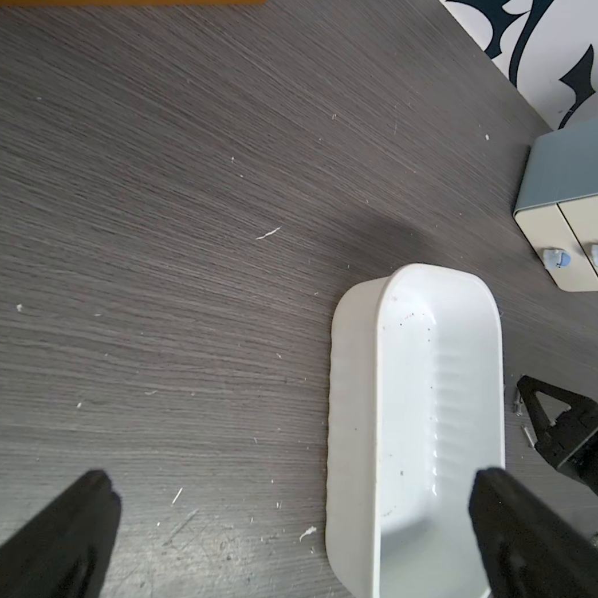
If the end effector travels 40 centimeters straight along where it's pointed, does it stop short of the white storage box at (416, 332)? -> no
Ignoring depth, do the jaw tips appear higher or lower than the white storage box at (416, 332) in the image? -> lower
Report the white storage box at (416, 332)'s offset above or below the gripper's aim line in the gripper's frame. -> down: 12.4 centimeters
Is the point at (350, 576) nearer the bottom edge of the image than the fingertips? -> yes
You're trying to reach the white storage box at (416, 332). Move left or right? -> right
